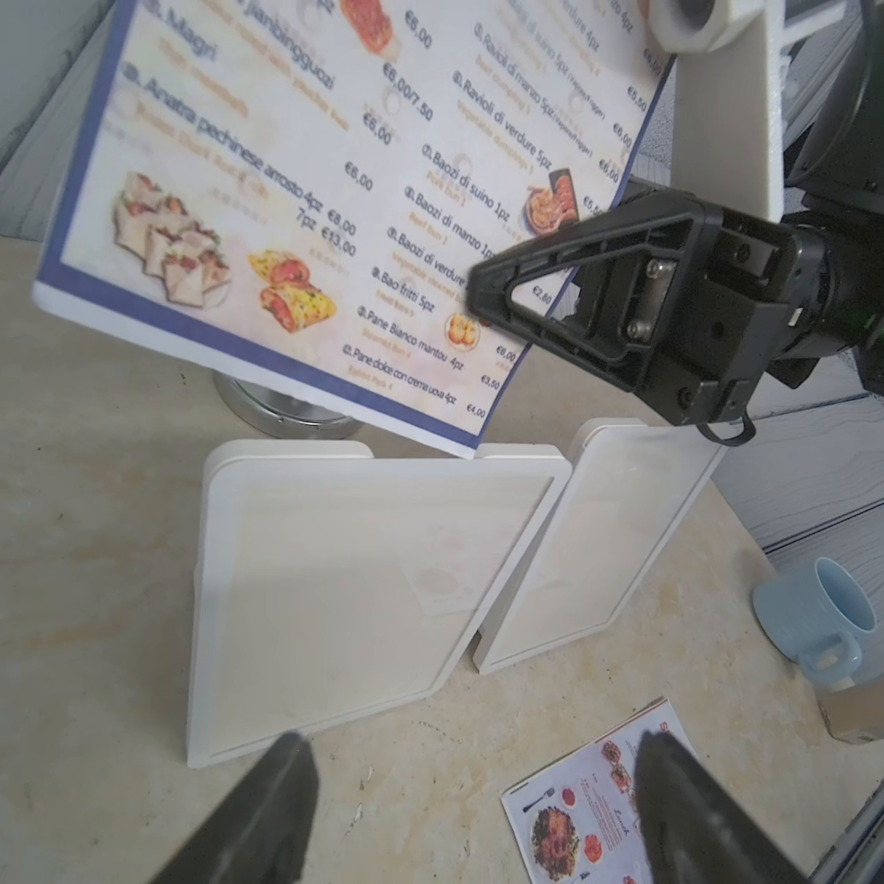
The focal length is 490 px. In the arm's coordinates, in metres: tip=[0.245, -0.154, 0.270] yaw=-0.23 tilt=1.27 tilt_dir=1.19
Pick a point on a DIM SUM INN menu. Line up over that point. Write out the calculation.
DIM SUM INN menu: pixel (320, 152)
Where the gripper would land: below the image
Offset right in the image ≈ -0.063 m
Offset up in the image ≈ 0.114 m
Image right, in the arm's axes = (cos(yaw), sin(yaw)) = (cos(-0.23), sin(-0.23)) = (0.974, -0.228)
Image up, in the arm's axes = (-sin(yaw), cos(yaw)) = (0.228, 0.974)
Move = offset right × image right + offset up × image up = -0.063 × (0.974, -0.228) + 0.114 × (0.228, 0.974) = (-0.035, 0.125) m
Target = tip + move = (0.245, -0.154) + (-0.035, 0.125) = (0.210, -0.029) m
Distance to move = √((-0.035)² + 0.125²) = 0.130 m
Lined up to begin with (within 0.02 m)? 0.130 ≥ 0.02, so no
